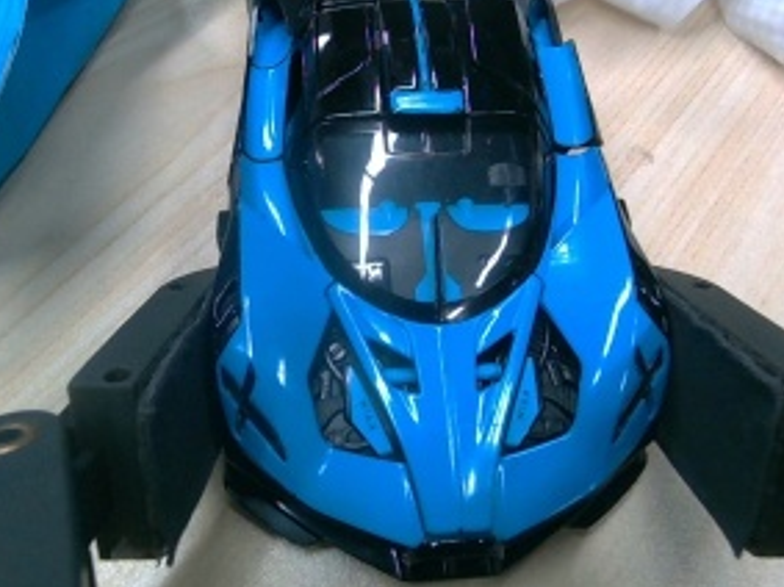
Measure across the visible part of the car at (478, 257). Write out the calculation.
Real span ≈ 6.1 cm
Edges: (223, 257), (644, 257)
Span in pixels = 644 - 223 = 421 px
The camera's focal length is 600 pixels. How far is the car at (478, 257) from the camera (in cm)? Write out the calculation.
Depth = focal length * real span / span in pixels = 600 * 6.1 / 421 = 8.7 cm
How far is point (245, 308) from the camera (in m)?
0.08
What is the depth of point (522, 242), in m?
0.09
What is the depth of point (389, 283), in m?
0.09
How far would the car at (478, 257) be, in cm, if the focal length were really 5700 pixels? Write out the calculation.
Depth = focal length * real span / span in pixels = 5700 * 6.1 / 421 = 82.6 cm
